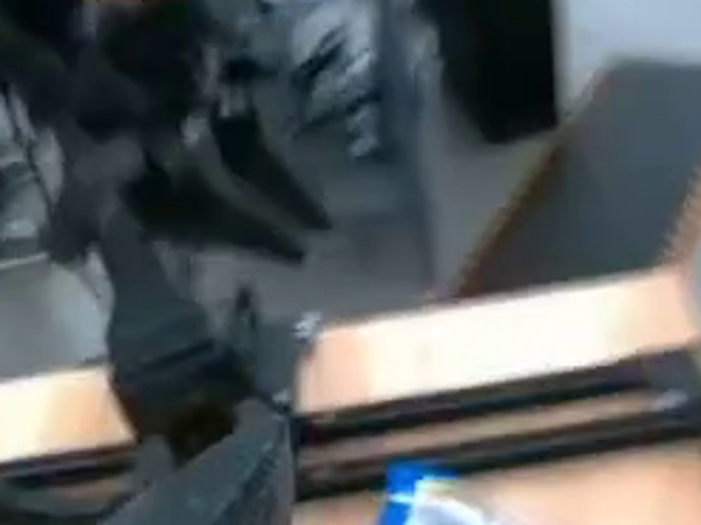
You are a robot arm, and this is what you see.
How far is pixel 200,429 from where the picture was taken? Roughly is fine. approximately 63 centimetres
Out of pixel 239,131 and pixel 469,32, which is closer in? pixel 239,131
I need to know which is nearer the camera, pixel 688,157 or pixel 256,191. pixel 256,191
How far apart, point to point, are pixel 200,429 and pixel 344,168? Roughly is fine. approximately 178 centimetres
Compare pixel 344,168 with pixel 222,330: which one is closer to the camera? pixel 222,330
